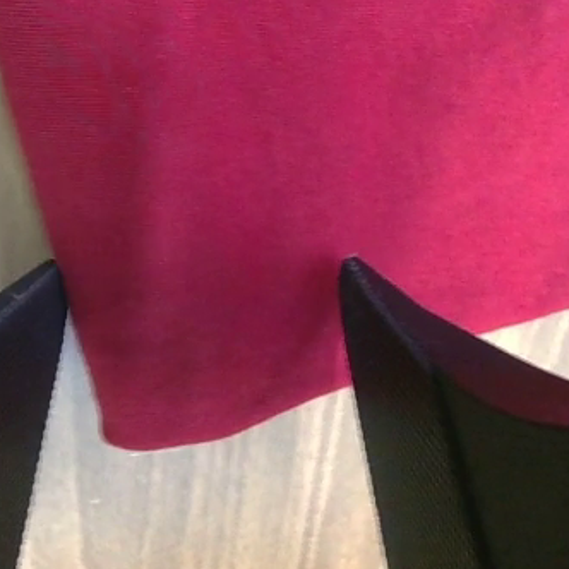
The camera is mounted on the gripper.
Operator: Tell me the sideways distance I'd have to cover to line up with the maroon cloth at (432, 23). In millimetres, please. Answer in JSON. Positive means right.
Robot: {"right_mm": 52}
